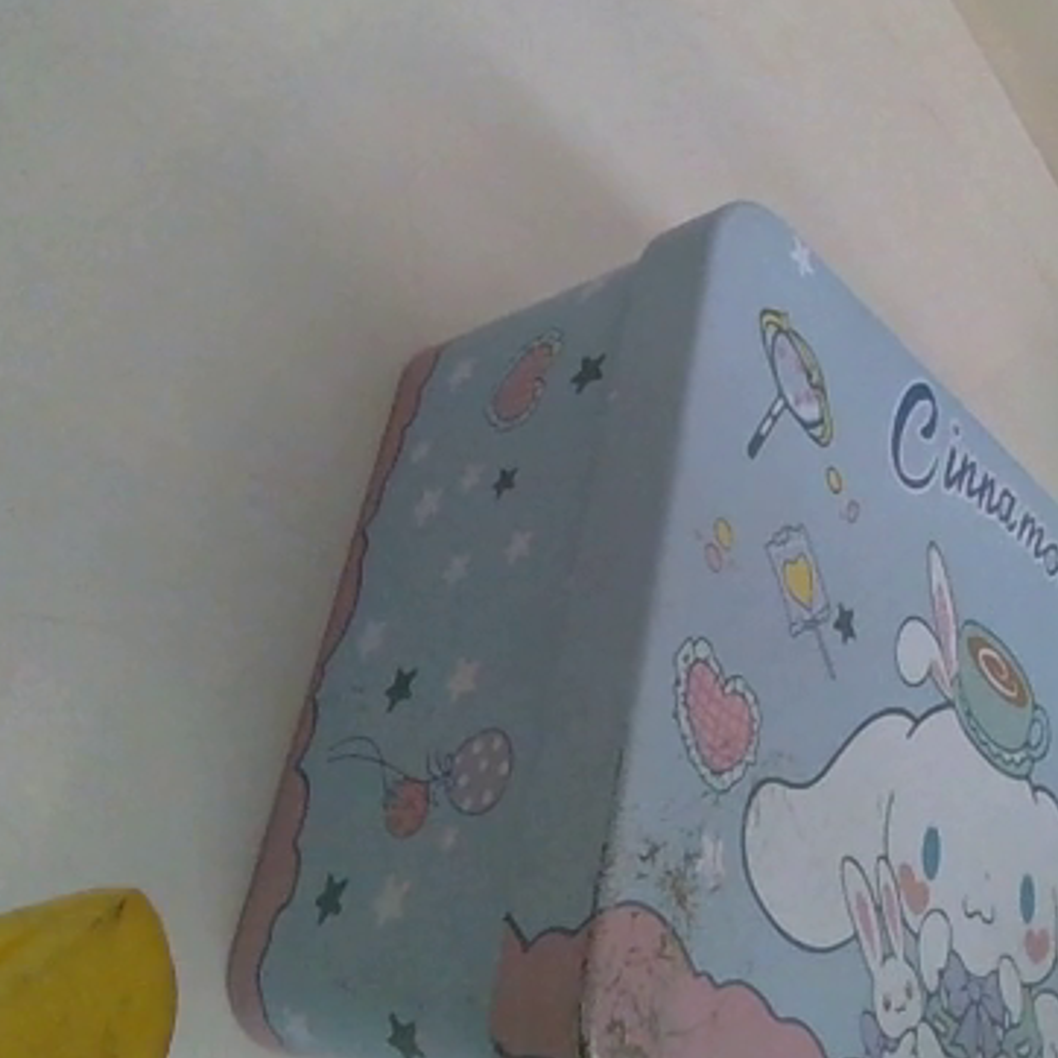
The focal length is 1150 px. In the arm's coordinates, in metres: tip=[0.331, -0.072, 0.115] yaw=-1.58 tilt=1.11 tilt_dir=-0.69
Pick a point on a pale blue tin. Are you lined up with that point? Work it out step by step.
Pale blue tin: at (892, 755)
Going straight down, the gripper lands at: (101, 931)
Error right in the picture ≈ 0.079 m
Error up in the picture ≈ 0.024 m
Picture right, in the arm's axes = (cos(yaw), sin(yaw)) = (cos(-1.58), sin(-1.58)) = (-0.009, -1.000)
Picture up, in the arm's axes = (-sin(yaw), cos(yaw)) = (1.000, -0.009)
Move = error right × picture right + error up × picture up = 0.079 × (-0.009, -1.000) + 0.024 × (1.000, -0.009) = (0.023, -0.079) m
Target = tip + move = (0.331, -0.072) + (0.023, -0.079) = (0.354, -0.151) m
Length of the move = √(0.023² + (-0.079)²) = 0.082 m
Lined up (within 0.02 m)? 0.082 ≥ 0.02, so no
